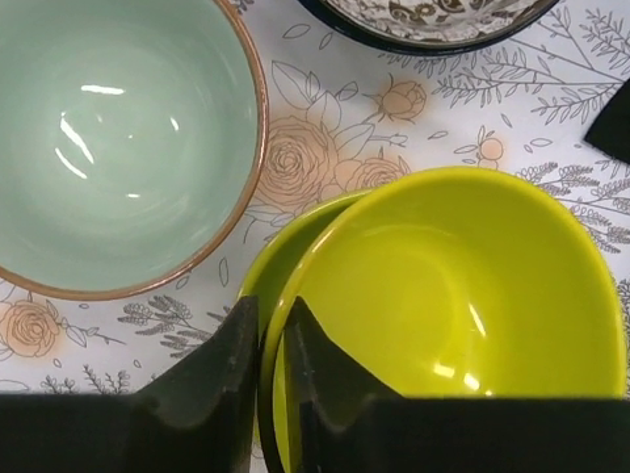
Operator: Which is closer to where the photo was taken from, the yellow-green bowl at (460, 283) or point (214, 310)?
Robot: the yellow-green bowl at (460, 283)
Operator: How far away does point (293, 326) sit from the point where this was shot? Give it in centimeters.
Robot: 12.1 centimeters
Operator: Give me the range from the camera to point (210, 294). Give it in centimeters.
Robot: 23.0 centimeters
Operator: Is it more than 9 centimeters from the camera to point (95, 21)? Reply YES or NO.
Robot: YES
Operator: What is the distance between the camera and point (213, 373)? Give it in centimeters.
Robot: 8.8 centimeters
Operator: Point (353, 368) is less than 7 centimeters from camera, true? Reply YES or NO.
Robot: NO
